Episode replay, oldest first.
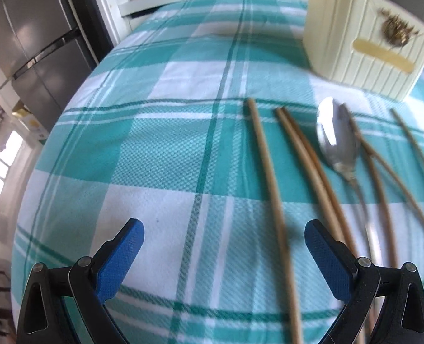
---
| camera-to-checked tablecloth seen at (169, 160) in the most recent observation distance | 14.9 centimeters |
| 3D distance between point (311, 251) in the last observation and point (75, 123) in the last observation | 27.5 centimeters |
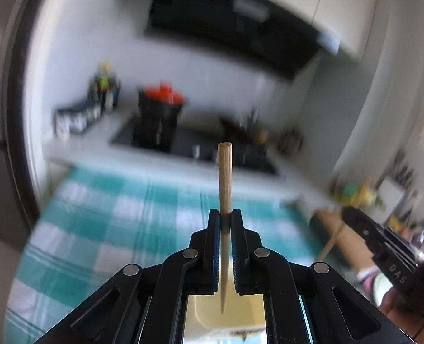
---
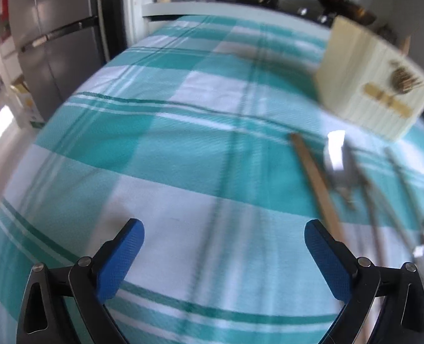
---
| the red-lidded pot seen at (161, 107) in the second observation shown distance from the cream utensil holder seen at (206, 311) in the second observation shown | 70.7 centimeters |
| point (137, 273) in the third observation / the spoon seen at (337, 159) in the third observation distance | 17.9 centimeters |
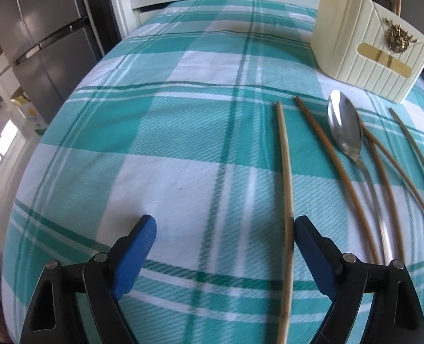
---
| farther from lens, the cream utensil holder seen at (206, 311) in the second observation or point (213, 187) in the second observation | point (213, 187) in the second observation |
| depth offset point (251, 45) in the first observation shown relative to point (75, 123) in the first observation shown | 3.2 centimeters |
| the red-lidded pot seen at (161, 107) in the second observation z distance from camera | 72.2 centimeters |
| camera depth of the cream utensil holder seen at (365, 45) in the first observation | 11.6 centimeters |
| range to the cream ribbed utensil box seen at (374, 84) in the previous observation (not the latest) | 14.8 centimeters |
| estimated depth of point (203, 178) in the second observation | 64.5 centimeters |
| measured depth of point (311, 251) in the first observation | 9.4 centimeters |
